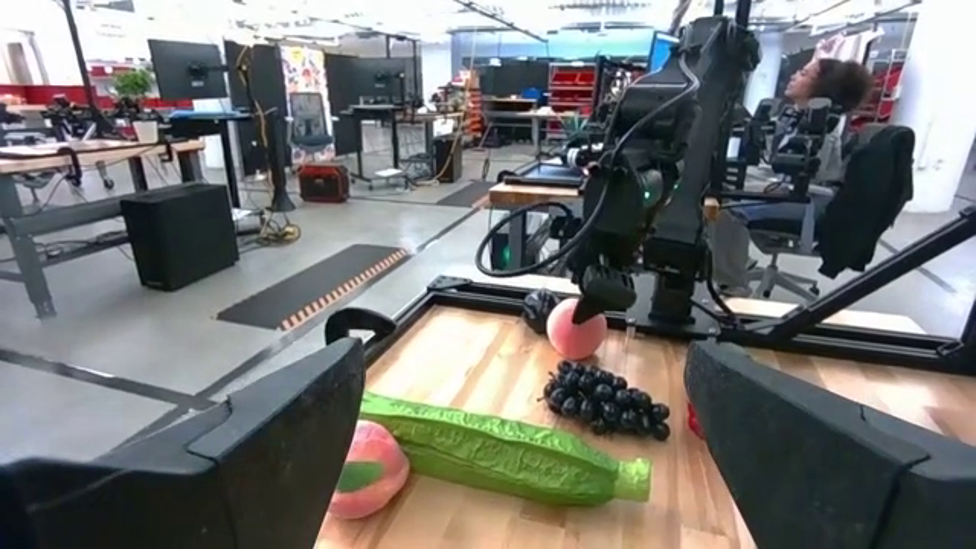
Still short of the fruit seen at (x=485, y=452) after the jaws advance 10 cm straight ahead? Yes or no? yes
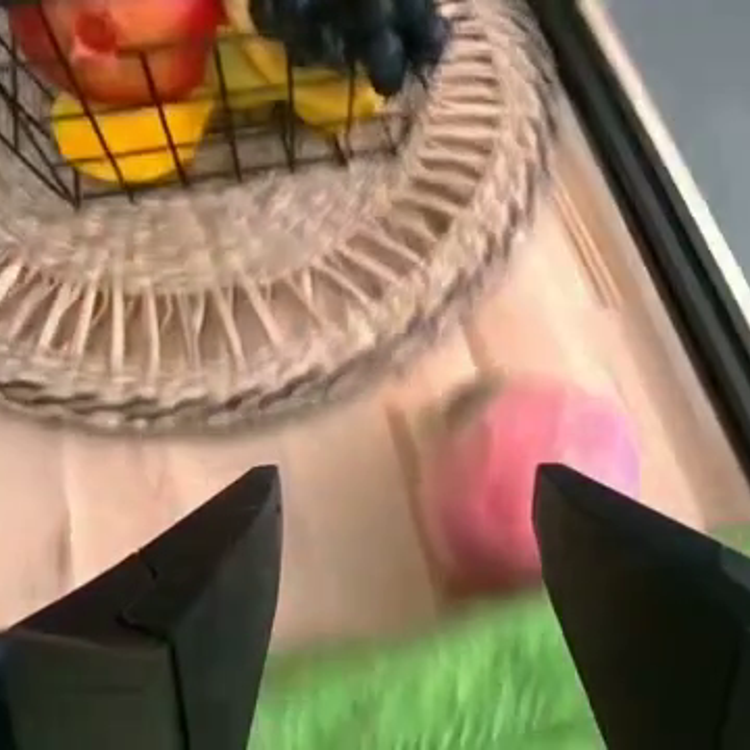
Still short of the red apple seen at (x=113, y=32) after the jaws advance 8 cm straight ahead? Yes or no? yes
